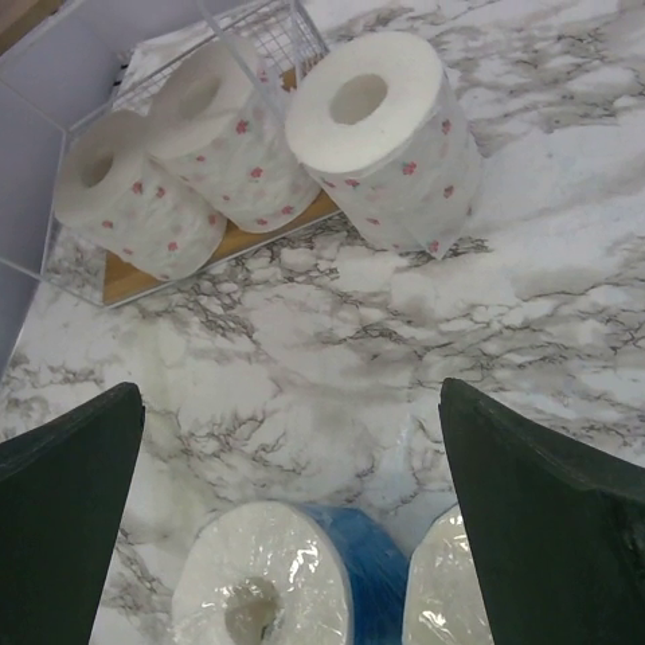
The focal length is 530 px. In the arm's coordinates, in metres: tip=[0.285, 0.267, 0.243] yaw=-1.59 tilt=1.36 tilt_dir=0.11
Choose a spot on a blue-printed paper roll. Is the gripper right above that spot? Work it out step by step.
Blue-printed paper roll: at (277, 574)
Where the gripper would land: (482, 494)
Offset right in the picture ≈ -0.085 m
Offset up in the picture ≈ -0.046 m
Picture right, in the arm's axes = (cos(yaw), sin(yaw)) = (cos(-1.59), sin(-1.59)) = (-0.019, -1.000)
Picture up, in the arm's axes = (-sin(yaw), cos(yaw)) = (1.000, -0.019)
Move = offset right * picture right + offset up * picture up = -0.085 * (-0.019, -1.000) + (-0.046) * (1.000, -0.019) = (-0.044, 0.086) m
New position = tip + move = (0.285, 0.267) + (-0.044, 0.086) = (0.241, 0.353) m
Length of the move = sqrt((-0.044)^2 + 0.086^2) = 0.097 m
Lined up (within 0.02 m)? 0.097 >= 0.02, so no
